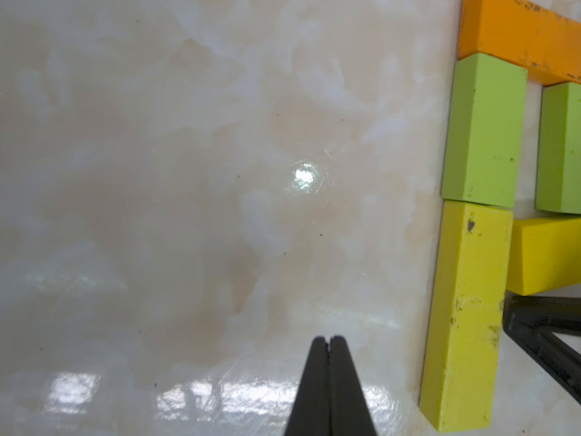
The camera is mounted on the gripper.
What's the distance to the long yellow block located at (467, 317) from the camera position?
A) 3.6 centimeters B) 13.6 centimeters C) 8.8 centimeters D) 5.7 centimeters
B
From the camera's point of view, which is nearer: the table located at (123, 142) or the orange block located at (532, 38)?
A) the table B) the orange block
A
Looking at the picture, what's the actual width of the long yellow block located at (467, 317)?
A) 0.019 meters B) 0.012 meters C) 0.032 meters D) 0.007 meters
C
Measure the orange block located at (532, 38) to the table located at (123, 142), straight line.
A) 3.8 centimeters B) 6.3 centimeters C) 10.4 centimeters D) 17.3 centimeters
D
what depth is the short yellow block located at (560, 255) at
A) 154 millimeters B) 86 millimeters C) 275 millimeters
A
